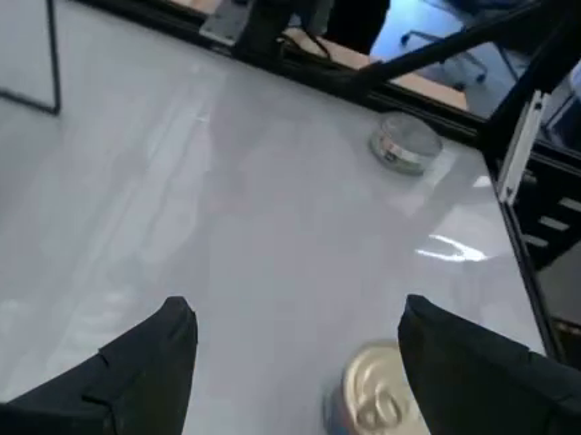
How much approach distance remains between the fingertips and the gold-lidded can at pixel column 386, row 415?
About 12.6 centimeters
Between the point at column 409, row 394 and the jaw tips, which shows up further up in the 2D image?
The jaw tips
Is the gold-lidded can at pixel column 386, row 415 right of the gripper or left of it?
Right
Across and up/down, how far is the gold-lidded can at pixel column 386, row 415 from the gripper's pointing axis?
Right: 7.3 centimeters, then down: 14.2 centimeters
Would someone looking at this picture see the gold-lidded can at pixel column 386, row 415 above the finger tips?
No
